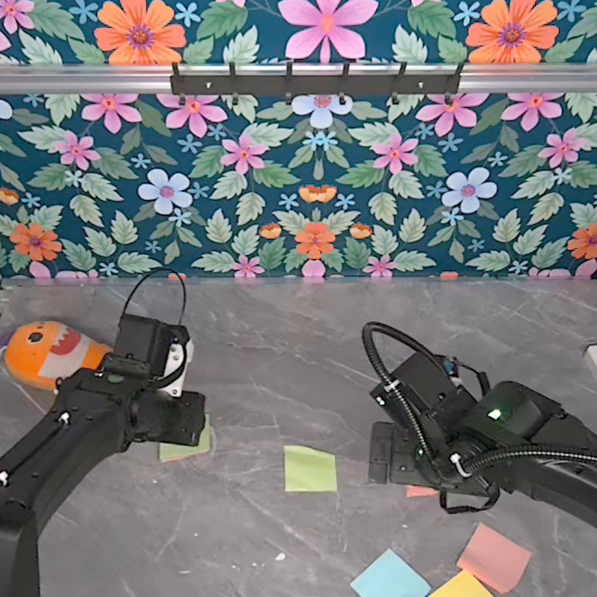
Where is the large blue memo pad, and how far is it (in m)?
(391, 587), 0.882 m
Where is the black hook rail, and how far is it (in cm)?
(188, 80), 93.5 cm
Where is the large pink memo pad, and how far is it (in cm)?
(493, 559), 90.1 cm
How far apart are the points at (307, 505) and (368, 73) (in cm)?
61.2
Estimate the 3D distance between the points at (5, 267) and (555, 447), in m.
1.039
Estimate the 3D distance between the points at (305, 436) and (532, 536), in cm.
34.4
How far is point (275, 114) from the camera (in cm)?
102.1
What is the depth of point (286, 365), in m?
1.118
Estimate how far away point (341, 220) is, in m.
1.166
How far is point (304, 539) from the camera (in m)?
0.926
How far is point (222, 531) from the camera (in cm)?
93.1
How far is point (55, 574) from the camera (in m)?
0.897
